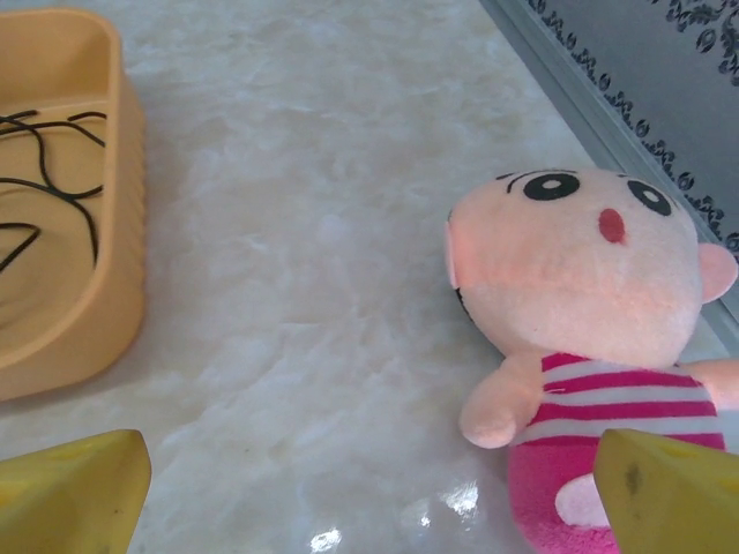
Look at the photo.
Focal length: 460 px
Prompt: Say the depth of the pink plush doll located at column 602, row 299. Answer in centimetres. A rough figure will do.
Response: About 17 cm.

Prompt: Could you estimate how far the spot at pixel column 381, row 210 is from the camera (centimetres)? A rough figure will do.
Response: 29 cm or so.

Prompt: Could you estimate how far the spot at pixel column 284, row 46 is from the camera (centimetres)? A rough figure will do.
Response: 37 cm.

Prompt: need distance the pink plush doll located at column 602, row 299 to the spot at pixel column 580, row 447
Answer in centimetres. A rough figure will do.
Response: Roughly 6 cm in a straight line.

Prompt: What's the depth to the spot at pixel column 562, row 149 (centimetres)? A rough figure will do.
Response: It's 32 cm away.

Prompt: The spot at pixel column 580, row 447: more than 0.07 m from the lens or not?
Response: Yes.

